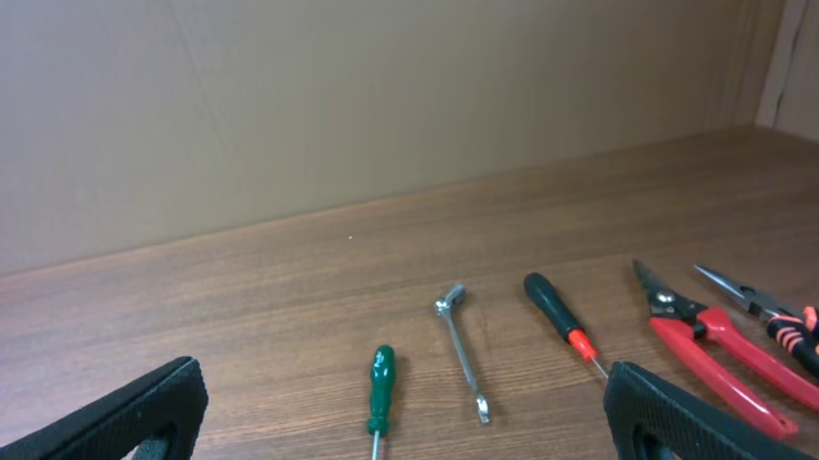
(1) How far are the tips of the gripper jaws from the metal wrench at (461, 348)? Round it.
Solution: 24 cm
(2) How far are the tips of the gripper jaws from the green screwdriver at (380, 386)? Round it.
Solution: 22 cm
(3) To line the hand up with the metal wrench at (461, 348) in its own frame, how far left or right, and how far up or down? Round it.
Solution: right 4 cm / down 15 cm
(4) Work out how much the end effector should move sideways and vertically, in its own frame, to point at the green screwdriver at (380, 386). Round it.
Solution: left 2 cm / down 16 cm
